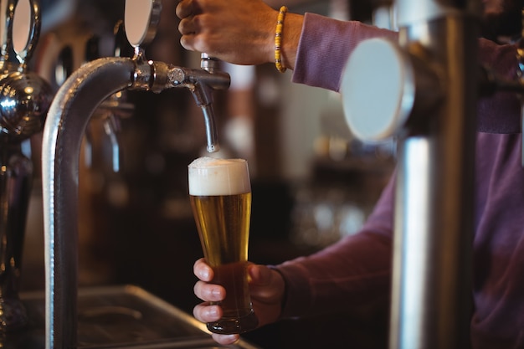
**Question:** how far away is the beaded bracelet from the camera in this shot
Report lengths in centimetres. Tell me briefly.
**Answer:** Around 101.2 cm.

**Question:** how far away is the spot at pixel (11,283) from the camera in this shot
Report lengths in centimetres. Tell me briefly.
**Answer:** That's 132.1 cm.

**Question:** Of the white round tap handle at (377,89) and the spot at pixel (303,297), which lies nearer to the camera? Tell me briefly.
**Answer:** The closer one is the white round tap handle at (377,89).

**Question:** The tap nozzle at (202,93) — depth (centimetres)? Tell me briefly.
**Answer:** 108.4 cm, roughly.

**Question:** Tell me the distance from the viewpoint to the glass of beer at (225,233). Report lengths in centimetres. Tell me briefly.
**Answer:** It's 111.2 cm away.

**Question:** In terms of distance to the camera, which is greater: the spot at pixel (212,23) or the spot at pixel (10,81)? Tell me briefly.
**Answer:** That's the spot at pixel (10,81).

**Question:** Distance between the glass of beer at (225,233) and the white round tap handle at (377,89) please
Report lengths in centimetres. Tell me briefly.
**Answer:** That's roughly 39.5 cm.

